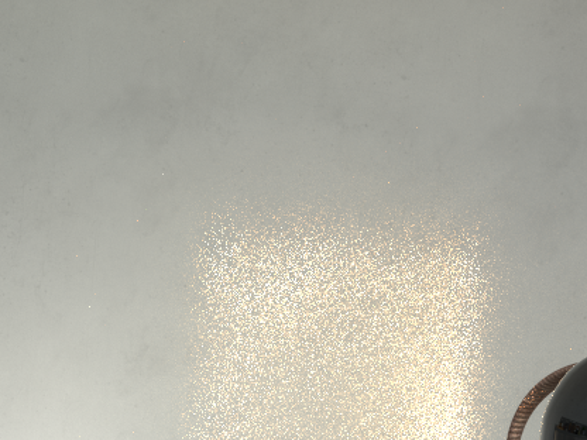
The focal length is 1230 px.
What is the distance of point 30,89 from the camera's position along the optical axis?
4.31 metres

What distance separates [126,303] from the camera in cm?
427

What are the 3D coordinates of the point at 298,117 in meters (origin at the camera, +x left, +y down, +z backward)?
(-0.01, -0.34, -4.31)

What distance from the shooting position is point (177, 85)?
14.1 ft

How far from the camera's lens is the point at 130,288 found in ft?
14.0

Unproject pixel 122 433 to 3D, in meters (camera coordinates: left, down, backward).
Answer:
(0.59, 0.74, -4.24)

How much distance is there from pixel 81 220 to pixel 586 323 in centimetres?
170

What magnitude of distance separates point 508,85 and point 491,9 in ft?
0.84

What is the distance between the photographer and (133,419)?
13.9ft

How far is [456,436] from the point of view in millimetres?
4255

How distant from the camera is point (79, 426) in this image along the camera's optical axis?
424 centimetres

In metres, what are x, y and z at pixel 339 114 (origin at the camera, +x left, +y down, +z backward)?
(-0.15, -0.35, -4.31)

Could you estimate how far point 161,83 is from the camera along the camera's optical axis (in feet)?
14.1

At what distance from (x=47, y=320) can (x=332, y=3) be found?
145cm

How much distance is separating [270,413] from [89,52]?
1.39 meters

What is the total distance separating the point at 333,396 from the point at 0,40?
1.69 meters

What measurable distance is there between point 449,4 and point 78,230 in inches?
56.8

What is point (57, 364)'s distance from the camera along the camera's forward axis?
4255 millimetres
